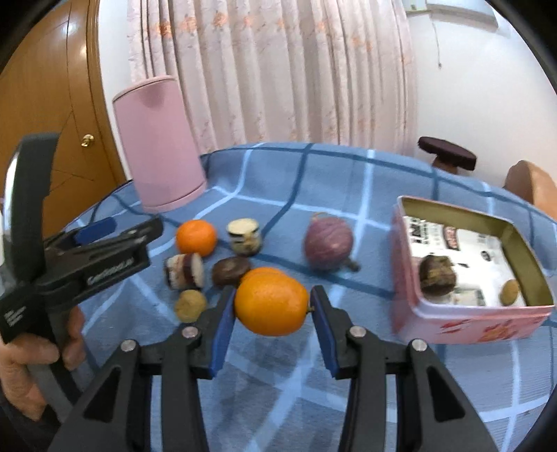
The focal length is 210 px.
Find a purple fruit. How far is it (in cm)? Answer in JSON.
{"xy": [328, 243], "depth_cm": 17.1}
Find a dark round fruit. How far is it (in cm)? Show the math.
Pixel: (230, 270)
Edge pixels: (211, 275), (252, 267)
Span in pixels = sqrt((252 - 211)^2 + (275 - 267)^2) = 42 px
Physical span: about 3.7 cm
Distance = focal length * physical span / span in pixels = 210 * 3.7 / 42 = 18.5 cm
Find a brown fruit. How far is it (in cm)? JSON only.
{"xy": [437, 275], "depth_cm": 13.9}
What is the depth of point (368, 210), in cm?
26.3
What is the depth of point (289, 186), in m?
0.317
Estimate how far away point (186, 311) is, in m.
0.154
